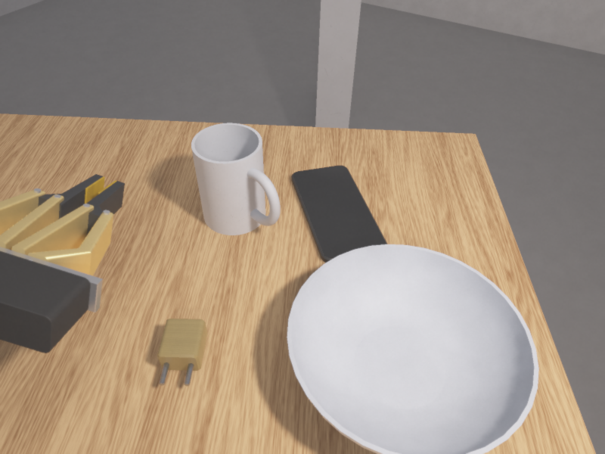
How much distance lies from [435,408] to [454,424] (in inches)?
0.75

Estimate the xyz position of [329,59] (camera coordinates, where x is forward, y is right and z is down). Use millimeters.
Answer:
(1226, 70, -435)

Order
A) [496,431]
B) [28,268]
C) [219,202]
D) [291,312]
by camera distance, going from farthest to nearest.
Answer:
[219,202], [291,312], [496,431], [28,268]

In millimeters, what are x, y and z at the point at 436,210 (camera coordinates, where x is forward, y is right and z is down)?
(516, 147, -18)

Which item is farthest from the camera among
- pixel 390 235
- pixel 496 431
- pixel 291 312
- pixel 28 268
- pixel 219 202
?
pixel 390 235

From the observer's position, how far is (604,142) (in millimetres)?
1728

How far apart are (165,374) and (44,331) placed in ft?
0.425

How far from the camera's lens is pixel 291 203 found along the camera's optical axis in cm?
51.9

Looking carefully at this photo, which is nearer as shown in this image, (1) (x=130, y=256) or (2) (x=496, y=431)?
(2) (x=496, y=431)

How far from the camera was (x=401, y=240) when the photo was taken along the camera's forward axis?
483mm

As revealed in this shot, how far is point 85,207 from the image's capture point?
0.338 metres

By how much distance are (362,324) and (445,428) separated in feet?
0.338

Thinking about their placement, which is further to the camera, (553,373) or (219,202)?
(219,202)

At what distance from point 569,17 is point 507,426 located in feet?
8.215

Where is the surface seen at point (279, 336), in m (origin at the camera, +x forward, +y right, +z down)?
(0.400, -0.020, 0.093)

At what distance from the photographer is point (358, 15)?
114.5 centimetres

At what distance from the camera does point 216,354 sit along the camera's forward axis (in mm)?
387

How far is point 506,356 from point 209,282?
0.848ft

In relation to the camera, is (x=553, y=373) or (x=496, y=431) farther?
(x=553, y=373)

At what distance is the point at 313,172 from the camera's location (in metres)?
0.547

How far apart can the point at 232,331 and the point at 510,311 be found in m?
0.225

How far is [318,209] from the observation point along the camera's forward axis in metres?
0.501

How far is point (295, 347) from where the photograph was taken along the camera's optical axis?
1.140ft
